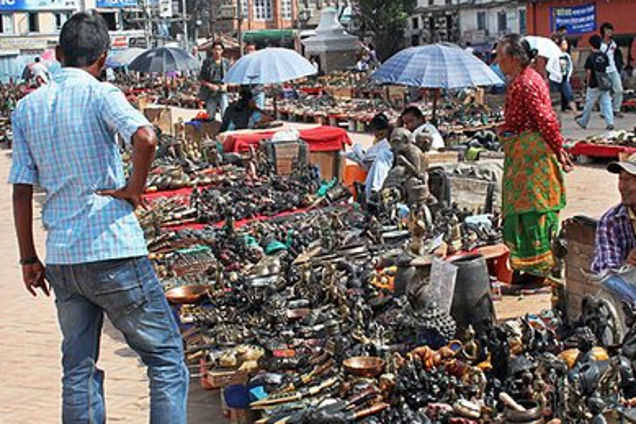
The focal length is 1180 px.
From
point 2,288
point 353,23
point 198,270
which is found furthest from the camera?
point 353,23

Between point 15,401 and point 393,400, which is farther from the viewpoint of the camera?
point 15,401

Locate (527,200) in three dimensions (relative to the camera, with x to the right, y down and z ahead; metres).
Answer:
(1.47, -0.08, 8.18)

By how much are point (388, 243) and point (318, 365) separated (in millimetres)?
2499

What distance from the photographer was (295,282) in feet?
24.6

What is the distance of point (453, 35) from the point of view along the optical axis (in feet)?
189

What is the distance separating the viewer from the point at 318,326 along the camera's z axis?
6.61m

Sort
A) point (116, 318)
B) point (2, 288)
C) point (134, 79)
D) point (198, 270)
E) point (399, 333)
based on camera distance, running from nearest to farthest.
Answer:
point (116, 318) < point (399, 333) < point (198, 270) < point (2, 288) < point (134, 79)

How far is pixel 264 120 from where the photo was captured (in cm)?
1495

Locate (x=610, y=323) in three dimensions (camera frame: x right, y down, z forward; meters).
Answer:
(1.37, 0.52, 5.47)

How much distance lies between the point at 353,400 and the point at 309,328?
1.34m

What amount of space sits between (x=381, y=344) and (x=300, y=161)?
650cm

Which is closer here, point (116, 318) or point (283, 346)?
point (116, 318)

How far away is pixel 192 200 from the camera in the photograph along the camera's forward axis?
11.0 m

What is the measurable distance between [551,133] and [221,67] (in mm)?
9605

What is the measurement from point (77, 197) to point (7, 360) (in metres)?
3.34

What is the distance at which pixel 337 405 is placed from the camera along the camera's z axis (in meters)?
5.27

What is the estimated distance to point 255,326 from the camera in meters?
6.79

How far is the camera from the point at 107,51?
17.3 feet

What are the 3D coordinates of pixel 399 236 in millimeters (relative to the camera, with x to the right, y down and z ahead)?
(585, 176, 8396)

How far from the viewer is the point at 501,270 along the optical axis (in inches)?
345

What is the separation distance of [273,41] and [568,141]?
51.8 metres

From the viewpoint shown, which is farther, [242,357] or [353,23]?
[353,23]
